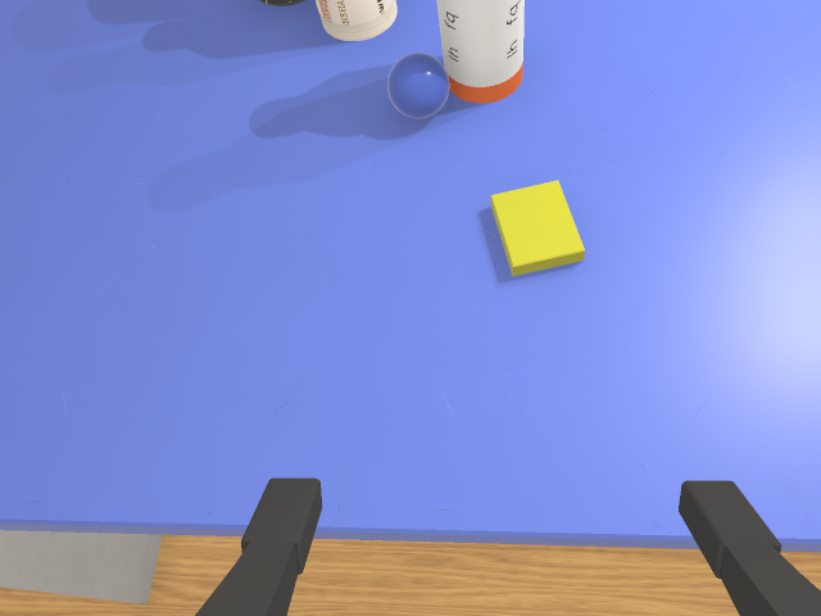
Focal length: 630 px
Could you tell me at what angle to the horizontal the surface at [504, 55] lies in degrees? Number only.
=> 90
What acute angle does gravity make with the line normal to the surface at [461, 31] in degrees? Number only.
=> 90
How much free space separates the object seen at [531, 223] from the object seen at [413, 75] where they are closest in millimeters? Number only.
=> 80
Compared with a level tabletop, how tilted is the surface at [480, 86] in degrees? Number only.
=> 89
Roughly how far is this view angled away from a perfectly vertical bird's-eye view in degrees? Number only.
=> 29
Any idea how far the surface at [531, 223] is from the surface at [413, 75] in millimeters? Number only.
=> 128
